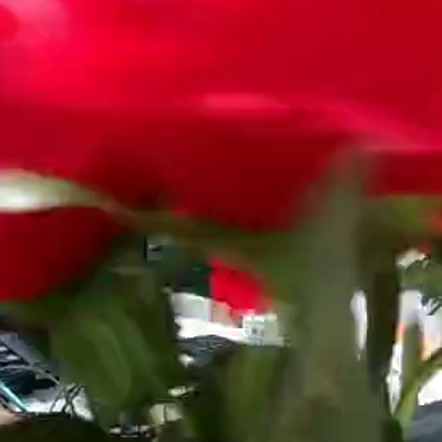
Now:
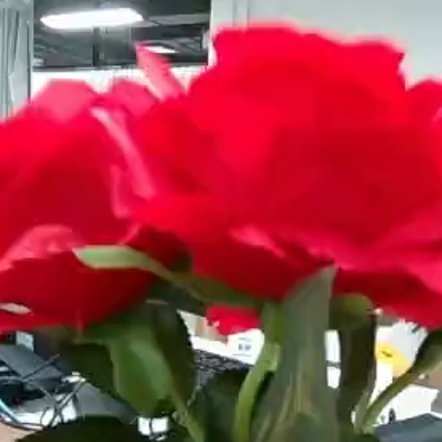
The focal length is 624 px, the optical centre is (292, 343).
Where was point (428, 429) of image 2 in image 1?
out of view
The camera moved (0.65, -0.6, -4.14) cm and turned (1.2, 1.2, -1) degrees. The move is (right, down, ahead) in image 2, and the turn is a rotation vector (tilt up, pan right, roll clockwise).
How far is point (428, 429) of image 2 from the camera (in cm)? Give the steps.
Match in image 1: out of view, so can't triangulate
Depth ~ 89.3 cm
